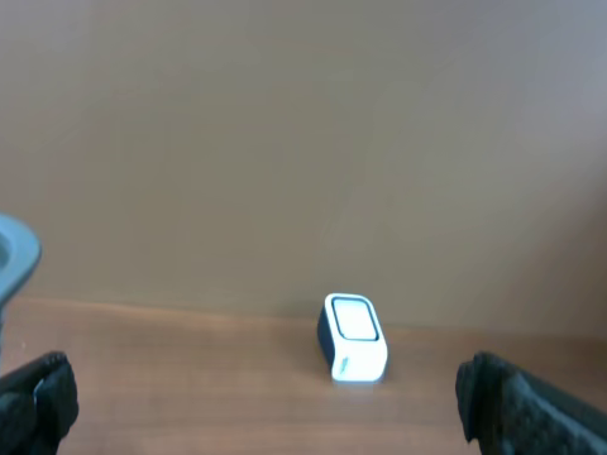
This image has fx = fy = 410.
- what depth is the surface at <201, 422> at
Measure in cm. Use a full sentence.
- The distance from the camera to the surface at <201, 422> comes out to 50.6 centimetres.
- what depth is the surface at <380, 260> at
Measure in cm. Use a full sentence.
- The distance from the camera to the surface at <380, 260> comes out to 75.6 centimetres.
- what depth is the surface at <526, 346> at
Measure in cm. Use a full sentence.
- The distance from the camera to the surface at <526, 346> comes out to 87.2 centimetres.
